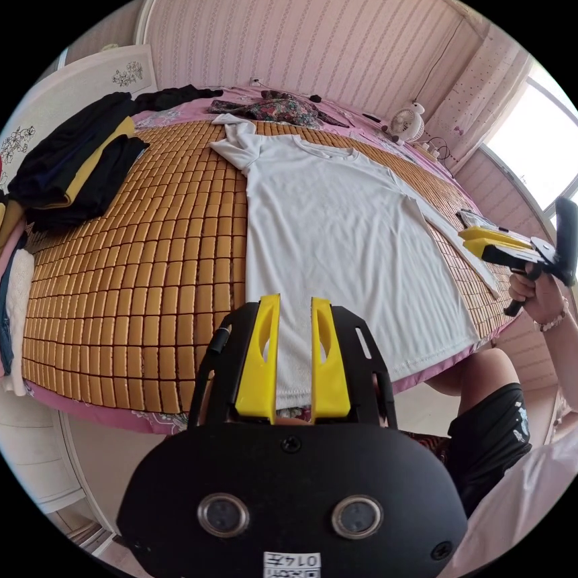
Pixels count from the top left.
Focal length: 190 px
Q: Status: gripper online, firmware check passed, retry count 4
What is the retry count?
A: 4
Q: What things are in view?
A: A white shirt, folded clothes, a tiled mat, yellow-and-black grippers, a person, a curtain and a window
Q: Tell me the distance between the bamboo mat seen at [148, 249] and pixel [335, 127]. Give it in cm. Leave out the unit.
A: 103
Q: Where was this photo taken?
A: In a bedroom, at a bed
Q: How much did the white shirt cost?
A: Can't tell from the photo
